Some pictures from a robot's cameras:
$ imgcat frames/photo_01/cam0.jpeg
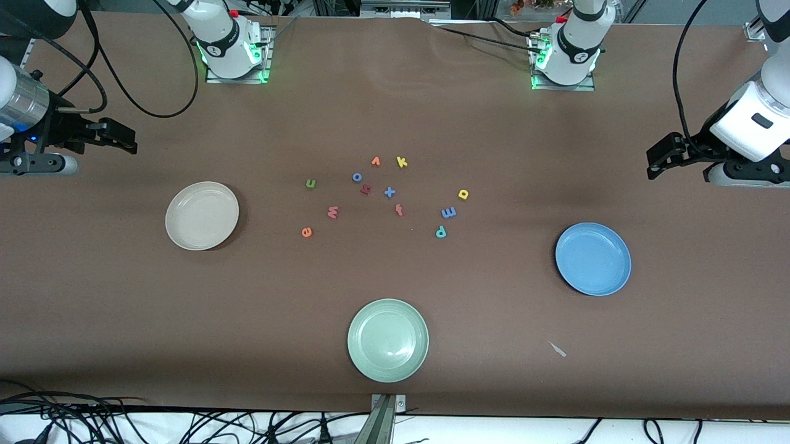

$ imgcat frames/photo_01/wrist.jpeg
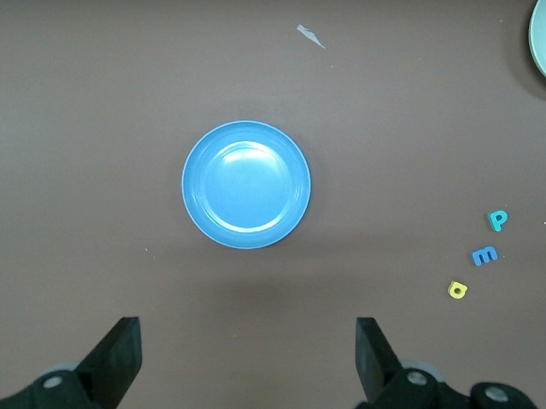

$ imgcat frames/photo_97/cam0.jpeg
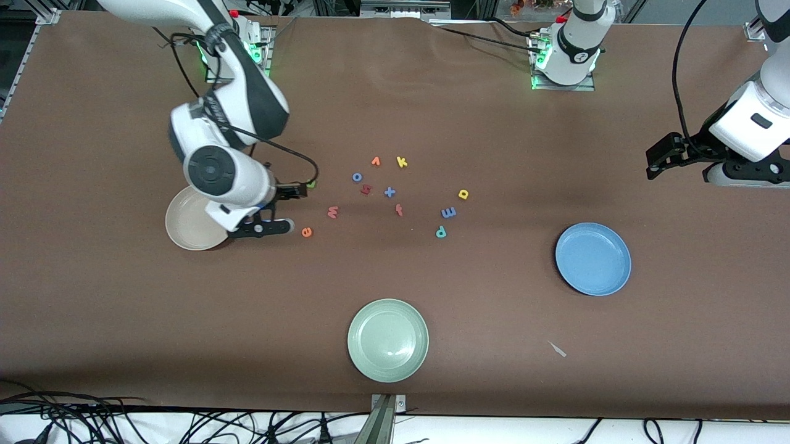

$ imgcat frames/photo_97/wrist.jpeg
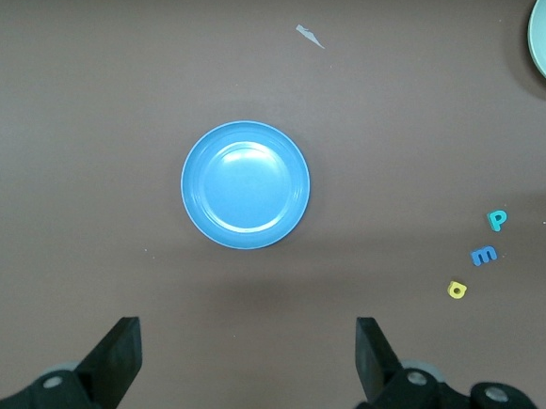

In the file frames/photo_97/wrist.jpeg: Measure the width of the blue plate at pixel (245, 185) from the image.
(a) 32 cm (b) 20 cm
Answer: (b)
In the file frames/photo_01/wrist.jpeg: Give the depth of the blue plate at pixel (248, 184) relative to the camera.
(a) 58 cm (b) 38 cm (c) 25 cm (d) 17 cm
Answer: (a)
